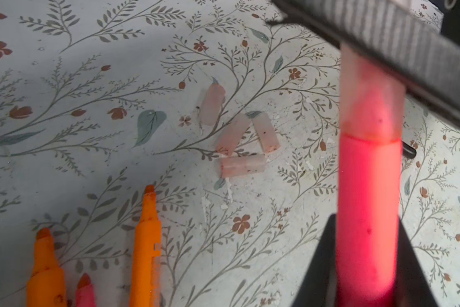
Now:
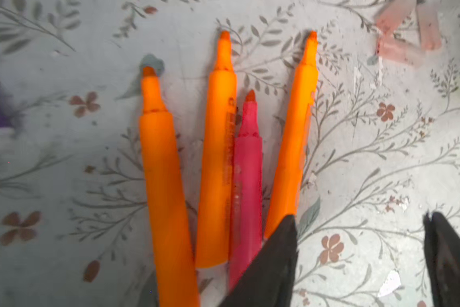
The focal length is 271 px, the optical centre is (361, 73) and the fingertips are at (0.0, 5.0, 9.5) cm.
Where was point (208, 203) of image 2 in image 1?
out of view
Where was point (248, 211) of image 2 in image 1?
out of view
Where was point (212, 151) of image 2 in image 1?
out of view
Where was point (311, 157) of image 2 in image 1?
[168, 306]
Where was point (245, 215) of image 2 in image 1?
out of view
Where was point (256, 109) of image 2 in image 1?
[93, 292]
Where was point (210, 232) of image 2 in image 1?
out of view
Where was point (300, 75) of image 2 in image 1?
[140, 233]
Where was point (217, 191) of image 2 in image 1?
out of view
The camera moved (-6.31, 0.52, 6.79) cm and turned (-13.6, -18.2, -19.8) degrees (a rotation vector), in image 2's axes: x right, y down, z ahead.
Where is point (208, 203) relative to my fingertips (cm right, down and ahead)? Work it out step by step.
Match in image 1: out of view, so can't triangulate
Estimated depth ≈ 13.5 cm
Right of the camera ≈ -7.6 cm
Down from the camera ≈ 6.1 cm
From the fingertips = (right, down, depth) − fingertips = (-7.6, 6.1, 13.5) − (0.0, 5.0, 9.5) = (-7.6, 1.1, 4.0) cm
Between the fingers? no
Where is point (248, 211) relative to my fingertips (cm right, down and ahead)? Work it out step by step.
Match in image 1: out of view, so can't triangulate
Estimated depth ≈ 13.9 cm
Right of the camera ≈ -5.8 cm
Down from the camera ≈ 6.7 cm
From the fingertips = (right, down, depth) − fingertips = (-5.8, 6.7, 13.9) − (0.0, 5.0, 9.5) = (-5.8, 1.7, 4.4) cm
Between the fingers? no
